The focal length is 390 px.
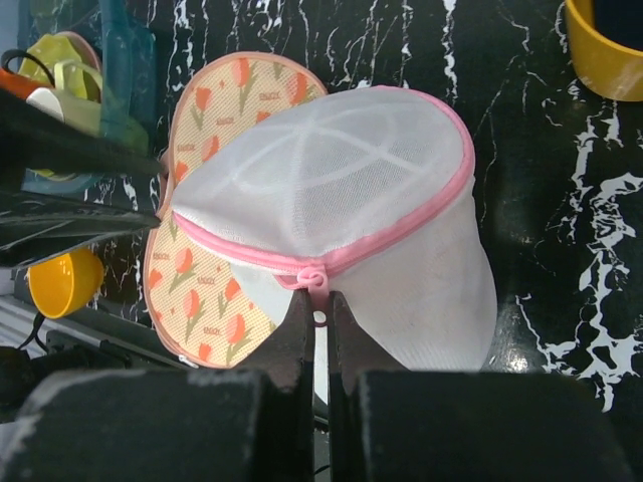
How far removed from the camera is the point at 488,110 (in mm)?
305

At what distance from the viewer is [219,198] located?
0.597ft

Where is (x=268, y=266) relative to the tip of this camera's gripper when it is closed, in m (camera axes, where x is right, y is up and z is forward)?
(-0.020, 0.011, -0.001)

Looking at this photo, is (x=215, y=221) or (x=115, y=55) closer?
(x=215, y=221)

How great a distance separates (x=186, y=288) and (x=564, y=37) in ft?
1.317

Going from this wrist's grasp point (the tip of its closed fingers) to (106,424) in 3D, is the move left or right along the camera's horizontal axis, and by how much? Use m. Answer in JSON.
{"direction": "left", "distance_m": 0.016}

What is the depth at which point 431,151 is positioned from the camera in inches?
6.74

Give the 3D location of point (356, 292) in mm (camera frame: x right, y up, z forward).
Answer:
(12, -18, 151)

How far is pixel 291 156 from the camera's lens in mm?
184

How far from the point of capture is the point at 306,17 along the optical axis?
38.1 centimetres

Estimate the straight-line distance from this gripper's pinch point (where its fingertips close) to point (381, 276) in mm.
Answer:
26

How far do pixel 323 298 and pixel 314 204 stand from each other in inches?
1.67

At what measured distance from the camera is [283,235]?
0.152m

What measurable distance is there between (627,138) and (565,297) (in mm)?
116

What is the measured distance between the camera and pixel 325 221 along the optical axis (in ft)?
0.497

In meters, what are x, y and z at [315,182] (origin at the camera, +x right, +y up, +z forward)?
(-0.004, 0.027, 0.166)

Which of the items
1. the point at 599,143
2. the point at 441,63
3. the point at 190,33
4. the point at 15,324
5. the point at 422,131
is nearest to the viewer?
the point at 422,131

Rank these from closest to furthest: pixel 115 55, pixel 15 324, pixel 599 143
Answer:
pixel 599 143
pixel 115 55
pixel 15 324

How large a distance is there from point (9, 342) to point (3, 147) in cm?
68.7

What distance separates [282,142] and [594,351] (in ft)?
0.851

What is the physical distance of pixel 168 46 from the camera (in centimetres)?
47.6

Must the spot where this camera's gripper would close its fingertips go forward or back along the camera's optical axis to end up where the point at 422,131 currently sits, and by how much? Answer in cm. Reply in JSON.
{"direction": "forward", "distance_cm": 3.1}

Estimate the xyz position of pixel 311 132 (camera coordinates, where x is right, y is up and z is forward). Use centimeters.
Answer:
(-0.7, 5.6, 19.3)

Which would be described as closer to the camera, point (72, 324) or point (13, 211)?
point (13, 211)

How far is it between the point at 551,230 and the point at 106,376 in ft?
1.028

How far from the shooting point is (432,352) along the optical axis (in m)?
0.185
